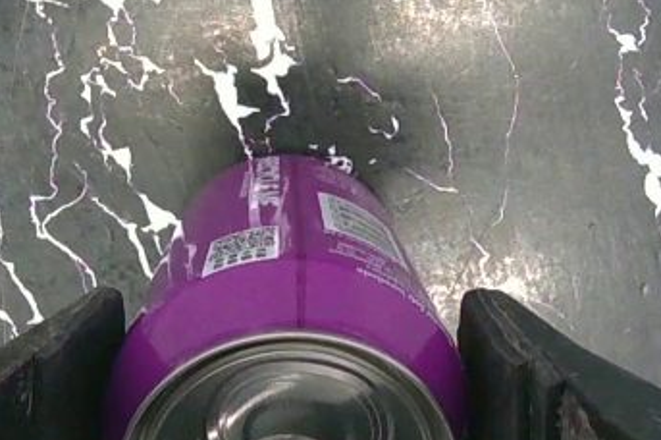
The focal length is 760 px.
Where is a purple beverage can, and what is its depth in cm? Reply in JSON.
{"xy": [288, 398], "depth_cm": 11.4}
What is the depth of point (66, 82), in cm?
21.5
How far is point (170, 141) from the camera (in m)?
0.220
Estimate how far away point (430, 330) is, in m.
0.126
